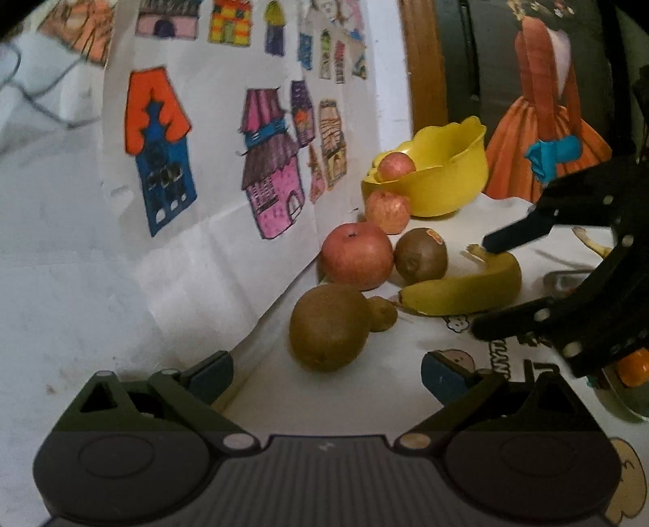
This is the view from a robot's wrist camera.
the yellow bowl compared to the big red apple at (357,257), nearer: big red apple
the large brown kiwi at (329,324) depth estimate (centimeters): 18.8
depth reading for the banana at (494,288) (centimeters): 23.0
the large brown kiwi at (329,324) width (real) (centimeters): 5.3
